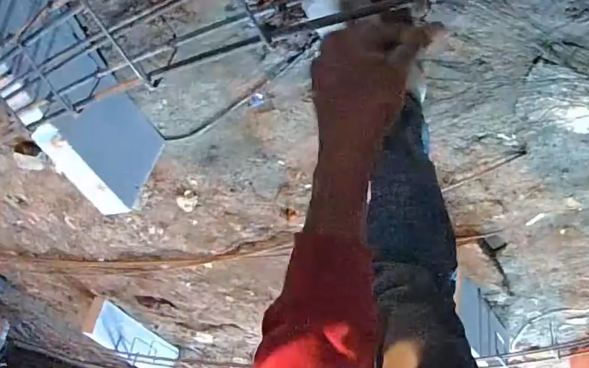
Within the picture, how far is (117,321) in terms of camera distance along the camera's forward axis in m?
2.259

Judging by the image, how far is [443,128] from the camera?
34.28 inches

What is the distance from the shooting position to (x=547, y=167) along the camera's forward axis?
0.901m

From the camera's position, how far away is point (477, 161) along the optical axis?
938 millimetres

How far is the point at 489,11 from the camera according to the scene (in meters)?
0.653

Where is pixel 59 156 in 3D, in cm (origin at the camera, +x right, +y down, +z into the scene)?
(-50.5, -4.7, 88.9)

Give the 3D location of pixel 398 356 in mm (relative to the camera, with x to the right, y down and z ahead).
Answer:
(102, 184, 459)

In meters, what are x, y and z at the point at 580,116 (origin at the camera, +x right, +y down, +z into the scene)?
(0.543, -0.128, 0.759)

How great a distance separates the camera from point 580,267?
1180 millimetres

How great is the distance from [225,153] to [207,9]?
1.263 ft

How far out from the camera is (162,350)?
2166mm

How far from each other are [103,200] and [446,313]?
0.741 m

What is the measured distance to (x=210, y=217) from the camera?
1.342m

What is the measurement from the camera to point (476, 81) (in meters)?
0.764
